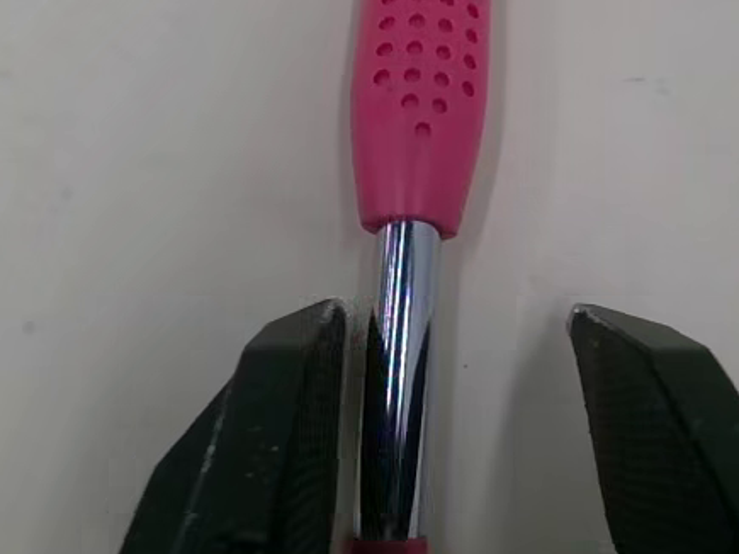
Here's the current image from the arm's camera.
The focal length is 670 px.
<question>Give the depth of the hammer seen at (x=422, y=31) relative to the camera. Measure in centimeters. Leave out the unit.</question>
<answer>11.1</answer>
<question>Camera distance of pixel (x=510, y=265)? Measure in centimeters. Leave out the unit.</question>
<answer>10.6</answer>
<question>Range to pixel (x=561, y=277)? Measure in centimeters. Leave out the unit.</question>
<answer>10.6</answer>
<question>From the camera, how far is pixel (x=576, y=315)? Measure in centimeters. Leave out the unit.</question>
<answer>10.3</answer>
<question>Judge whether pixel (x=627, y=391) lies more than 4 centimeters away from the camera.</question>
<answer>yes</answer>
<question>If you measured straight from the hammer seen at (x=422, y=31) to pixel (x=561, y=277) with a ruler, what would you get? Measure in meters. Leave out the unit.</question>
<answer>0.047</answer>
